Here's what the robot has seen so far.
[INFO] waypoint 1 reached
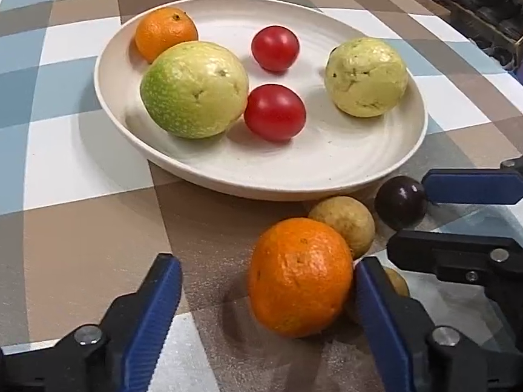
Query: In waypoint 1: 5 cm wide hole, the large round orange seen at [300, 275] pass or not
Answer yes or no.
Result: yes
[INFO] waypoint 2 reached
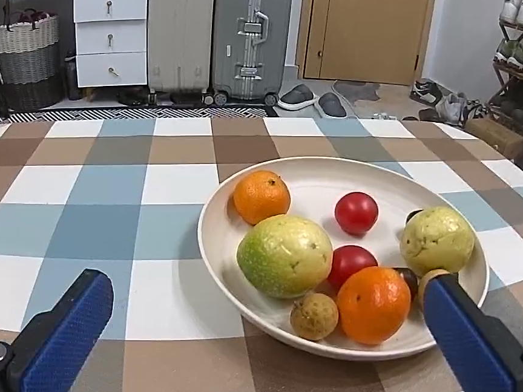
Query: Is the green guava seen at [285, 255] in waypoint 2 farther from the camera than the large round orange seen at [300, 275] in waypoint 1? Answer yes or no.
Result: yes
